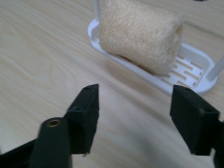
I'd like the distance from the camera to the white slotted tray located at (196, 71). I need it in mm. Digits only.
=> 171
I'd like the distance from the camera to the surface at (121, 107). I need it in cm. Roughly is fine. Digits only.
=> 16
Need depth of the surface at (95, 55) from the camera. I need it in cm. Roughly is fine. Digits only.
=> 19
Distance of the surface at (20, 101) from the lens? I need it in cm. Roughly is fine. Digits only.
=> 17
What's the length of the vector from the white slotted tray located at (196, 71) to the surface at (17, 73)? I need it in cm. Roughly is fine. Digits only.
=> 21
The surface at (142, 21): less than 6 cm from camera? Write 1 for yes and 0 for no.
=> 0
